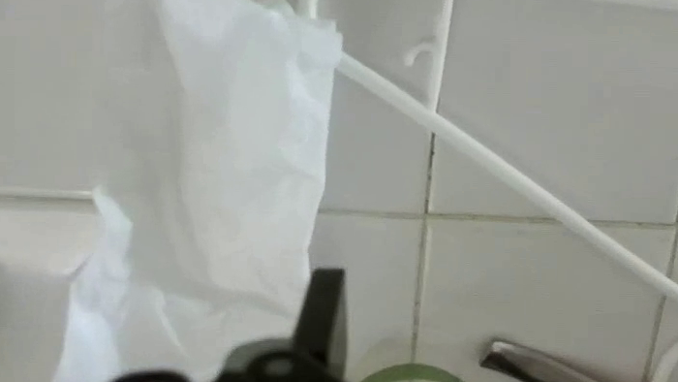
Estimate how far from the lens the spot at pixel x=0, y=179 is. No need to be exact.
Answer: 12 inches
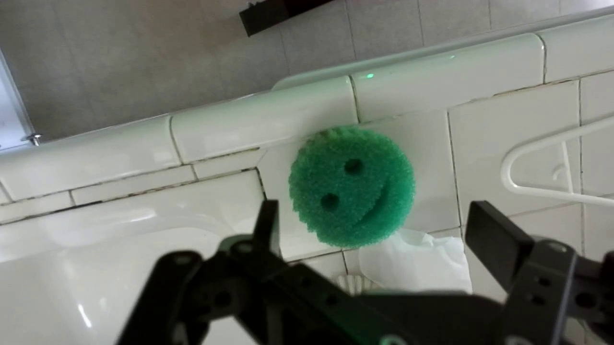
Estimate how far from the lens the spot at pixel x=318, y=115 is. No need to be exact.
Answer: 12 inches
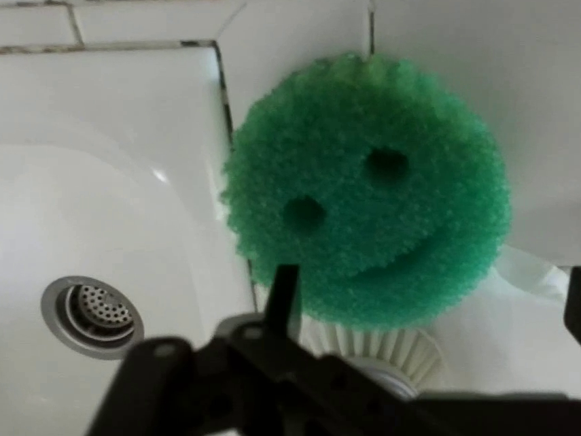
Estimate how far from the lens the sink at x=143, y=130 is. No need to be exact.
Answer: 8 inches
